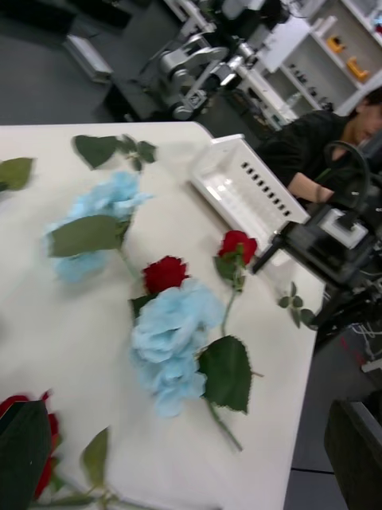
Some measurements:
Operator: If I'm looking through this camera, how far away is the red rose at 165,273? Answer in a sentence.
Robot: By my estimate, the red rose at 165,273 is 19.0 inches from the camera.
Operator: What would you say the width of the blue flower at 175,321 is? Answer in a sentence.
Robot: A grasp on the blue flower at 175,321 requires a jaw opening of about 3.4 inches.
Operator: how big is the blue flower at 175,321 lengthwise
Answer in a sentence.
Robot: The length of the blue flower at 175,321 is about 4.9 inches.
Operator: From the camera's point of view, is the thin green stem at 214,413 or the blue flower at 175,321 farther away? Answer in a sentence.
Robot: Depth comparison of the blue flower at 175,321 and the thin green stem at 214,413: the farther is the thin green stem.
